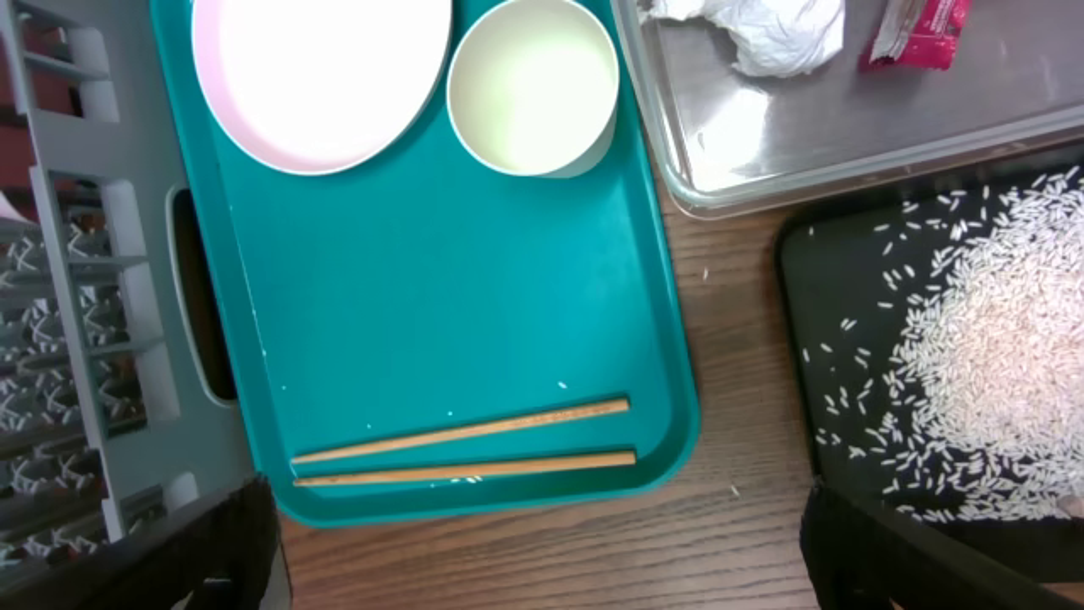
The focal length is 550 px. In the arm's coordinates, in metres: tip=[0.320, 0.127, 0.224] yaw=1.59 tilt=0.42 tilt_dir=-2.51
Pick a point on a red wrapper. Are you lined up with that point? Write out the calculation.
Red wrapper: at (917, 41)
Going straight down, the gripper lands at: (637, 329)
Gap right in the picture ≈ 0.117 m
Gap up in the picture ≈ 0.134 m
Picture right, in the arm's axes = (cos(yaw), sin(yaw)) = (cos(1.59), sin(1.59)) = (-0.019, 1.000)
Picture up, in the arm's axes = (-sin(yaw), cos(yaw)) = (-1.000, -0.019)
Move = gap right × picture right + gap up × picture up = 0.117 × (-0.019, 1.000) + 0.134 × (-1.000, -0.019) = (-0.136, 0.114) m
New position = tip + move = (0.320, 0.127) + (-0.136, 0.114) = (0.184, 0.241) m
Length of the move = √((-0.136)² + 0.114²) = 0.177 m
Lined up (within 0.02 m)? 0.177 ≥ 0.02, so no
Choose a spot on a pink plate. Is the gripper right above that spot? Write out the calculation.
Pink plate: at (317, 68)
Going straight down, the gripper lands at: (637, 329)
Gap right in the picture ≈ -0.209 m
Gap up in the picture ≈ 0.162 m
Picture right, in the arm's axes = (cos(yaw), sin(yaw)) = (cos(1.59), sin(1.59)) = (-0.019, 1.000)
Picture up, in the arm's axes = (-sin(yaw), cos(yaw)) = (-1.000, -0.019)
Move = gap right × picture right + gap up × picture up = -0.209 × (-0.019, 1.000) + 0.162 × (-1.000, -0.019) = (-0.158, -0.212) m
New position = tip + move = (0.320, 0.127) + (-0.158, -0.212) = (0.162, -0.085) m
Length of the move = √((-0.158)² + (-0.212)²) = 0.264 m
Lined up (within 0.02 m)? 0.264 ≥ 0.02, so no
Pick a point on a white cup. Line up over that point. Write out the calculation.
White cup: at (536, 73)
Going straight down, the gripper lands at: (637, 329)
Gap right in the picture ≈ -0.041 m
Gap up in the picture ≈ 0.122 m
Picture right, in the arm's axes = (cos(yaw), sin(yaw)) = (cos(1.59), sin(1.59)) = (-0.019, 1.000)
Picture up, in the arm's axes = (-sin(yaw), cos(yaw)) = (-1.000, -0.019)
Move = gap right × picture right + gap up × picture up = -0.041 × (-0.019, 1.000) + 0.122 × (-1.000, -0.019) = (-0.121, -0.043) m
New position = tip + move = (0.320, 0.127) + (-0.121, -0.043) = (0.199, 0.084) m
Length of the move = √((-0.121)² + (-0.043)²) = 0.128 m
Already lined up (within 0.02 m)? 0.128 ≥ 0.02, so no
